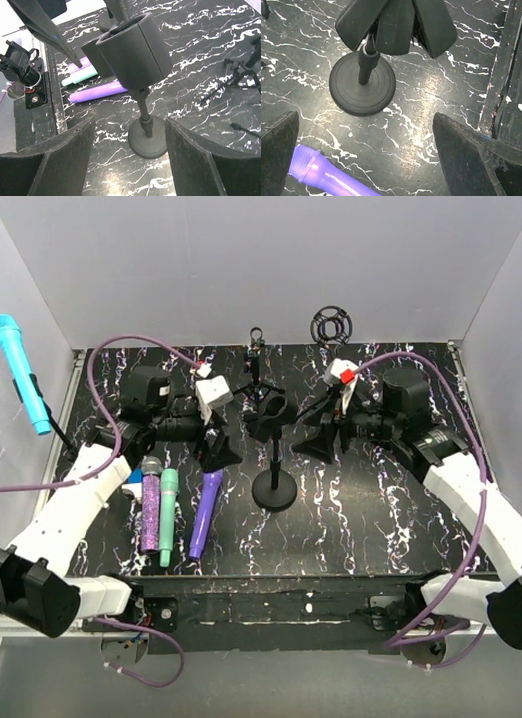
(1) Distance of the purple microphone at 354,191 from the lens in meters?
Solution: Somewhere near 0.337 m.
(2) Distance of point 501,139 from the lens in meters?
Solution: Somewhere near 0.429 m.
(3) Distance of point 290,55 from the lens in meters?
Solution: Somewhere near 0.390 m.
